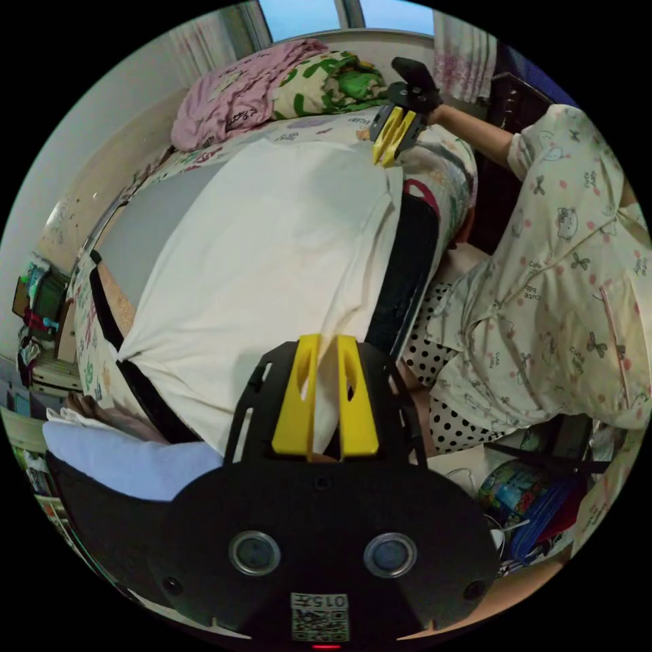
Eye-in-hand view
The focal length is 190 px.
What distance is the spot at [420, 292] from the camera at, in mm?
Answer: ~232 millimetres
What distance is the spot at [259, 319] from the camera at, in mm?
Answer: ~238 millimetres
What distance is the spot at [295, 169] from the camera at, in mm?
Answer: ~325 millimetres
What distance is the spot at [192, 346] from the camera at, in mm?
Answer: ~239 millimetres
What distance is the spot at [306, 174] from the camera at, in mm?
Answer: ~313 millimetres
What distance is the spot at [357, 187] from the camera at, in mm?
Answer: ~283 millimetres
